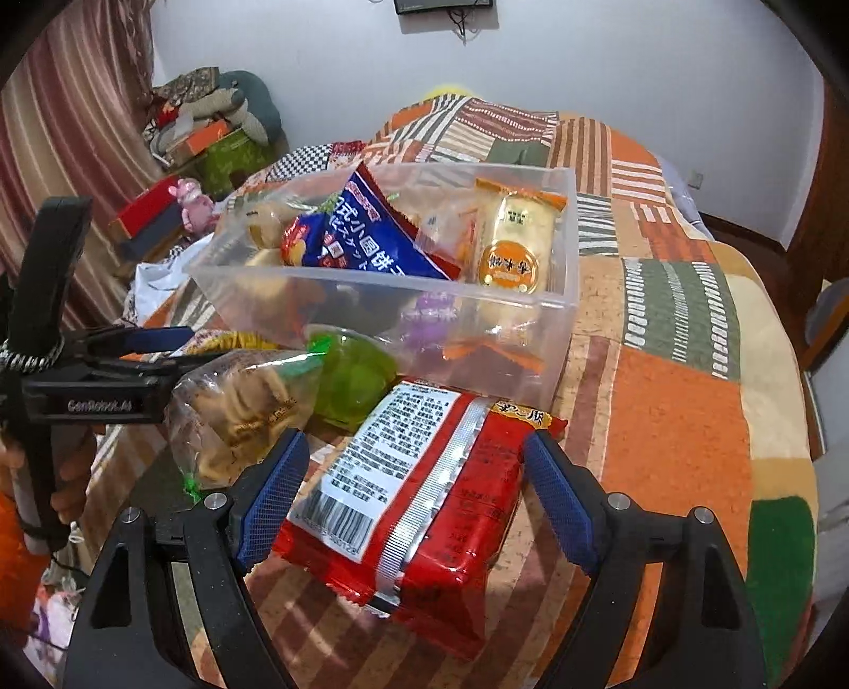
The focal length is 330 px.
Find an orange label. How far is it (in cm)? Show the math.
Location: (508, 264)
Opposite edges: (480, 259), (538, 271)
Size in the image = sqrt((538 - 480)**2 + (271 - 259)**2) = 59 px
True size ~ 2.9 cm
Depth = focal length * true size / size in the image = 330 * 2.9 / 59 = 16.2 cm
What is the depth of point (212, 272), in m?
0.18
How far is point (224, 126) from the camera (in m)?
1.11
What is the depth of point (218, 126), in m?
1.09
